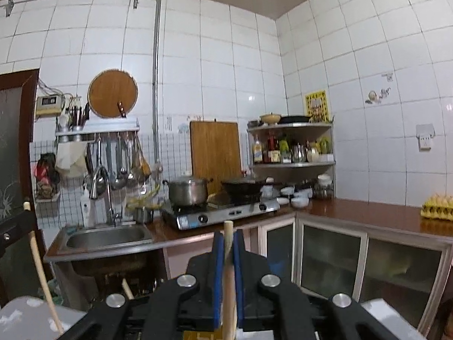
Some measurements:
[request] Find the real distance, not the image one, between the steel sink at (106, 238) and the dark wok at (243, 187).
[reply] 0.91 metres
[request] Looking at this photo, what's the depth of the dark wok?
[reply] 1.52 metres
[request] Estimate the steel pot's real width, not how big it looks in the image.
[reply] 0.24 metres
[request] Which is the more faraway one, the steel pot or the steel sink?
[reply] the steel pot
